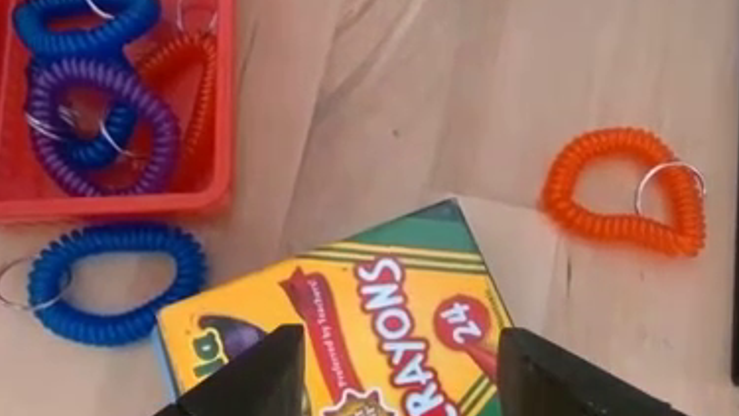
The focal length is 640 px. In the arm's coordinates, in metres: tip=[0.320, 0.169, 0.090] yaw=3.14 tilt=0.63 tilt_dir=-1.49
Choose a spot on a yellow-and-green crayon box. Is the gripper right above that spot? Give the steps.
Yellow-and-green crayon box: at (359, 365)
Spot straight below the gripper: (406, 377)
Error right in the picture ≈ -0.013 m
Error up in the picture ≈ 0.003 m
Picture right, in the arm's axes = (cos(yaw), sin(yaw)) = (cos(3.14), sin(3.14)) = (-1.000, 0.002)
Picture up, in the arm's axes = (-sin(yaw), cos(yaw)) = (-0.002, -1.000)
Move = error right × picture right + error up × picture up = -0.013 × (-1.000, 0.002) + 0.003 × (-0.002, -1.000) = (0.013, -0.003) m
Goal = tip + move = (0.320, 0.169) + (0.013, -0.003) = (0.333, 0.166) m
Length of the move = √(0.013² + (-0.003)²) = 0.013 m
Lined up (within 0.02 m)? 0.013 < 0.02, so yes
